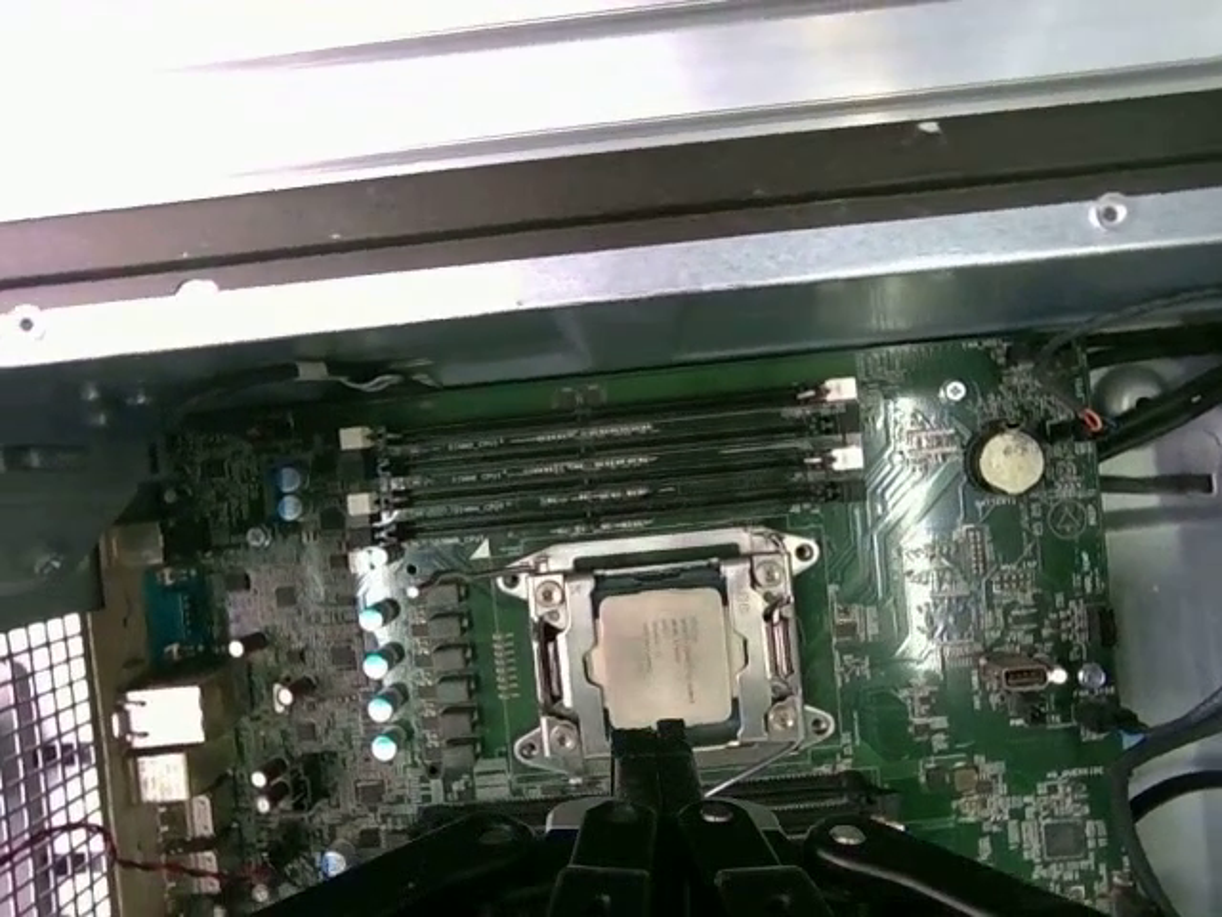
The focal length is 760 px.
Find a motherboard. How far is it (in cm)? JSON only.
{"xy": [829, 562], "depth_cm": 24.2}
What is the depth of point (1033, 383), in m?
0.239
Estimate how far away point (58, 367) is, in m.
0.102
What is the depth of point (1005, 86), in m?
0.261
